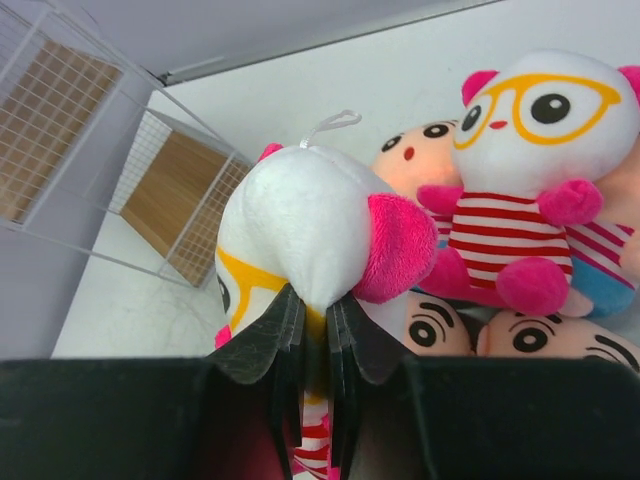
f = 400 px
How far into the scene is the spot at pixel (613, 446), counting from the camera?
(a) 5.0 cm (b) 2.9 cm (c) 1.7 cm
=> b
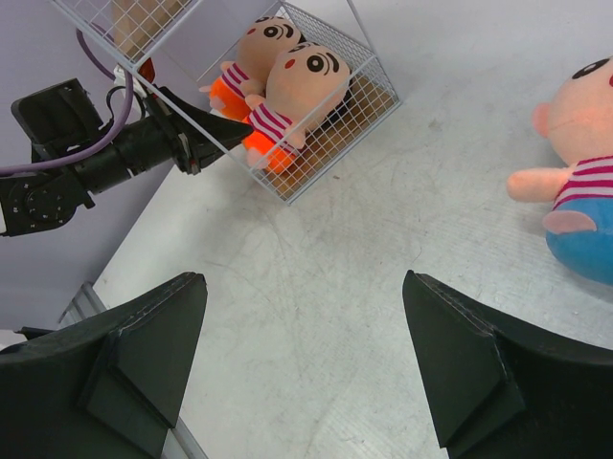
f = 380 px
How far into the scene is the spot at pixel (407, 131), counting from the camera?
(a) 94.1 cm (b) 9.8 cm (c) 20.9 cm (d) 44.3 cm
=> d
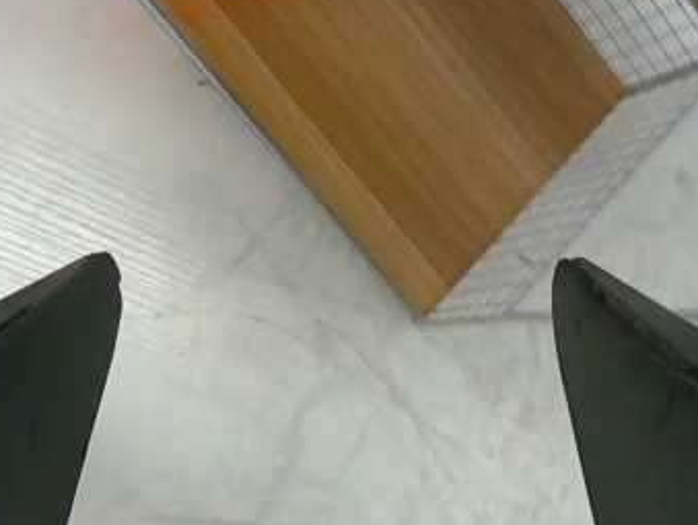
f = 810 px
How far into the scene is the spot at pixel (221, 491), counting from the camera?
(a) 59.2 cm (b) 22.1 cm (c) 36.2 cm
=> c
